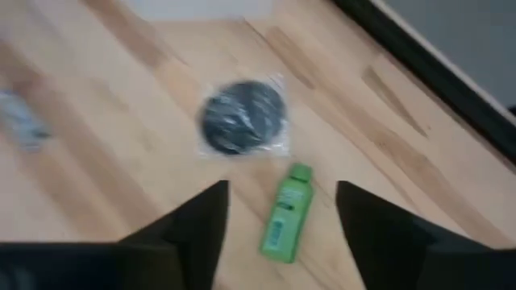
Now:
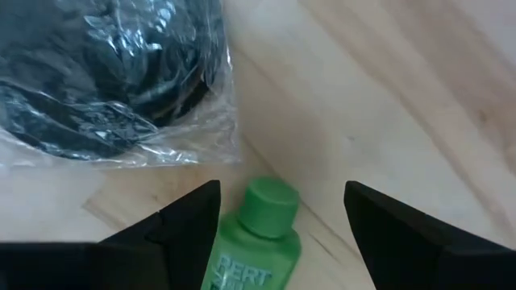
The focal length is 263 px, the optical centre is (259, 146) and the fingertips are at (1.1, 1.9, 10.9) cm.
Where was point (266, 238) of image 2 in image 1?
[301, 180]
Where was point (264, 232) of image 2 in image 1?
[300, 177]
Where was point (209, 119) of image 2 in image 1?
[277, 141]
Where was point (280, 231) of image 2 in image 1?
[306, 178]
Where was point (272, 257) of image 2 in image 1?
[303, 187]
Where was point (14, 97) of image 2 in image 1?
[213, 136]
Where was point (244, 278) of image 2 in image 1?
[292, 196]
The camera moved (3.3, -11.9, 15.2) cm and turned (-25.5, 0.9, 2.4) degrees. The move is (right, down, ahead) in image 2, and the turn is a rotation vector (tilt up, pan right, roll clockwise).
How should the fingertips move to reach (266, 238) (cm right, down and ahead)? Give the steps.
Same point in image 1: (301, 180)
Lens distortion: small
Without the rotation = (301, 180) rotated by (25.5, -0.9, -2.4) degrees = (297, 58)
Disparity in y = 58 - 238 = -180 px
Pixels from centre = 58 - 146 = -88 px
Depth = (focal length × move down - pixels from centre × move ahead) / disparity = (263 × (-11.9) - (-88) × 15.2) / (-180) = (-3129.7 - (-1337.6)) / (-180) = -1792.1 / (-180) = 10.0 cm
Right of the camera = (x - centre x) × depth / focal length = (266 - 259) × 10.0 / 263 = 0.3 cm
Down from the camera = (y - centre y) × depth / focal length = (238 - 146) × 10.0 / 263 = 3.5 cm
Offset = (right, down, depth) - fingertips = (0.3, 3.5, 10.0) - (1.1, 1.9, 10.9) = (-0.8, 1.6, -0.9) cm
Between the fingers? maybe
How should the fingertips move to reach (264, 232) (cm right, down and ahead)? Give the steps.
Same point in image 1: (300, 177)
Lens distortion: small
Without the rotation = (300, 177) rotated by (25.5, -0.9, -2.4) degrees = (296, 55)
Disparity in y = 55 - 232 = -177 px
Pixels from centre = 55 - 146 = -91 px
Depth = (focal length × move down - pixels from centre × move ahead) / disparity = (263 × (-11.9) - (-91) × 15.2) / (-177) = (-3129.7 - (-1383.2)) / (-177) = -1746.5 / (-177) = 9.9 cm
Right of the camera = (x - centre x) × depth / focal length = (264 - 259) × 9.9 / 263 = 0.2 cm
Down from the camera = (y - centre y) × depth / focal length = (232 - 146) × 9.9 / 263 = 3.2 cm
Offset = (right, down, depth) - fingertips = (0.2, 3.2, 9.9) - (1.1, 1.9, 10.9) = (-0.9, 1.3, -1.0) cm
Between the fingers? yes
